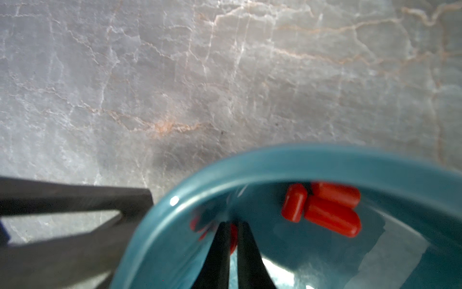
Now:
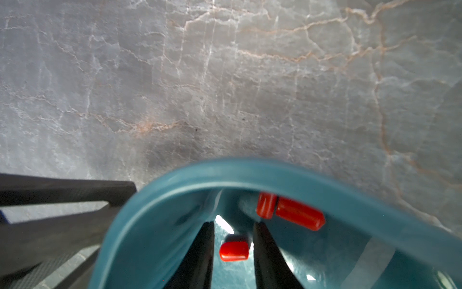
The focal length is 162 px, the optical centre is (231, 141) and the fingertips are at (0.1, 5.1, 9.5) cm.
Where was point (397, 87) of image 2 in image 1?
[459, 97]
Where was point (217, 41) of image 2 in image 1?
[250, 38]
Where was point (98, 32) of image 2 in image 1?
[117, 23]
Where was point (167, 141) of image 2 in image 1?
[188, 143]
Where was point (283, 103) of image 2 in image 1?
[323, 108]
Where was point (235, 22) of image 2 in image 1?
[272, 18]
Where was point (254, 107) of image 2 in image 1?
[289, 112]
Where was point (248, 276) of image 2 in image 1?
out of view
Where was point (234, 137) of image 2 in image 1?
[265, 143]
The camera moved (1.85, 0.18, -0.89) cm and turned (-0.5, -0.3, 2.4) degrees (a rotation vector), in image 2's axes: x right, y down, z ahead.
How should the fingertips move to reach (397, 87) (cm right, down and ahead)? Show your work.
Match in image 1: (459, 97)
Lens distortion: small
Corrected for the turn = (459, 97) rotated by (0.5, 0.3, -2.4) degrees = (460, 86)
Shift in x = 460 - 397 = 63 px
Pixels from centre = 460 - 231 = 229 px
Depth = (focal length · move right - pixels from centre · move ahead) / shift = (162 · 1.85 - 229 · (-0.89)) / 63 = (299.7 - (-203.81)) / 63 = 503.51 / 63 = 8.0 cm
Right of the camera ≈ 8.2 cm
Down from the camera ≈ -2.5 cm
Offset = (right, down, depth) - fingertips = (8.2, -2.5, 8.0) - (0.1, 5.1, 9.5) = (8.1, -7.6, -1.5) cm
Between the fingers? no
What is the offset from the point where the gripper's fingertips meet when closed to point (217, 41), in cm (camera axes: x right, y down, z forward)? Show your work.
Match in image 1: (250, 38)
Lens distortion: small
Corrected for the turn = (250, 38) rotated by (0.5, 0.3, -2.4) degrees = (247, 35)
Shift in x = 247 - 217 = 30 px
Pixels from centre = 247 - 231 = 16 px
Depth = (focal length · move right - pixels from centre · move ahead) / shift = (162 · 1.85 - 16 · (-0.89)) / 30 = (299.7 - (-14.24)) / 30 = 313.94 / 30 = 10.5 cm
Right of the camera ≈ -0.9 cm
Down from the camera ≈ -6.0 cm
Offset = (right, down, depth) - fingertips = (-0.9, -6.0, 10.5) - (0.1, 5.1, 9.5) = (-1.0, -11.1, 1.0) cm
Between the fingers? no
